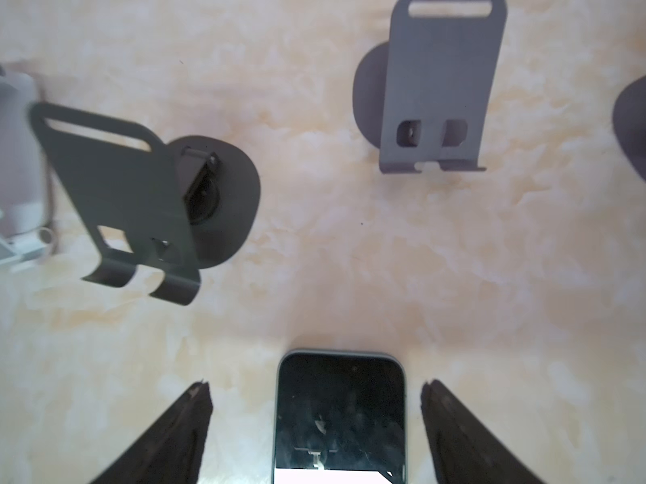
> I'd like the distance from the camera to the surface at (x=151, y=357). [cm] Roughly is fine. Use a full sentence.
The surface at (x=151, y=357) appears at a camera distance of 16 cm.
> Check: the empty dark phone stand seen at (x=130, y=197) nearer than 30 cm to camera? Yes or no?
yes
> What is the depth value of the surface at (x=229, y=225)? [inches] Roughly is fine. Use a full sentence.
In camera coordinates, the surface at (x=229, y=225) has a depth of 7 in.
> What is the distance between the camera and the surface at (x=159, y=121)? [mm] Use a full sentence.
The surface at (x=159, y=121) sits 187 mm from the camera.
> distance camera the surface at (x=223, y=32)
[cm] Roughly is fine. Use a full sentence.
Looking through the camera, the surface at (x=223, y=32) is about 20 cm away.
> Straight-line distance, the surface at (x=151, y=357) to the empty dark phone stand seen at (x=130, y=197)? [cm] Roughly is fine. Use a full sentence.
The Euclidean distance from the surface at (x=151, y=357) to the empty dark phone stand seen at (x=130, y=197) measures 10 cm.
